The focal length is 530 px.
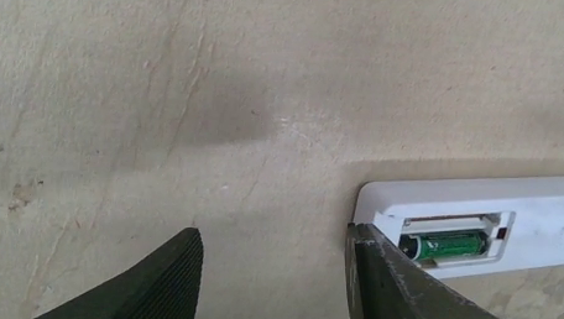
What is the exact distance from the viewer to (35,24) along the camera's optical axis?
0.147 m

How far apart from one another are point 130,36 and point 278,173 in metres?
0.069

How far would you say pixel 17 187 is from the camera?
0.540ft

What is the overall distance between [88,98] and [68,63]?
1.1 centimetres

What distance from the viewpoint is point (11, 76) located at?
0.495 feet

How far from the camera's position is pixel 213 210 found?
0.618ft

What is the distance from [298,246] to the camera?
0.677 ft

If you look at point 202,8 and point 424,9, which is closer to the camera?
point 202,8

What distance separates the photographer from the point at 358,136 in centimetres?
19.3

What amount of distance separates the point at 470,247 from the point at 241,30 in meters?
0.123

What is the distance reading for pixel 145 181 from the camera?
17.6 cm

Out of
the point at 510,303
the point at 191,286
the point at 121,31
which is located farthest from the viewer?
the point at 510,303

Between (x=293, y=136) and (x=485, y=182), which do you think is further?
(x=485, y=182)

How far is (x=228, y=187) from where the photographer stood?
0.611 feet

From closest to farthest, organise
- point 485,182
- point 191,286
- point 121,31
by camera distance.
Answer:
point 191,286 → point 121,31 → point 485,182

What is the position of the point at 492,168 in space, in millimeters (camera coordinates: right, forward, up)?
(89, 220, -4)

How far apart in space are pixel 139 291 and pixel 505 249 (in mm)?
165

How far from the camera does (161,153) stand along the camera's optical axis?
174 mm

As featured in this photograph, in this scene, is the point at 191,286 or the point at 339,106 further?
the point at 339,106

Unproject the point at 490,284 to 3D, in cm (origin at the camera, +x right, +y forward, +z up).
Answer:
(10.0, 25.1, -6.0)

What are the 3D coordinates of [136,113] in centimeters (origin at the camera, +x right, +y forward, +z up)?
(-4.5, 16.6, 1.4)

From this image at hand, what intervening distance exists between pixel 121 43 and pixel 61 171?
1.74 inches

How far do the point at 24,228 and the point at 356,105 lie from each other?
116 mm
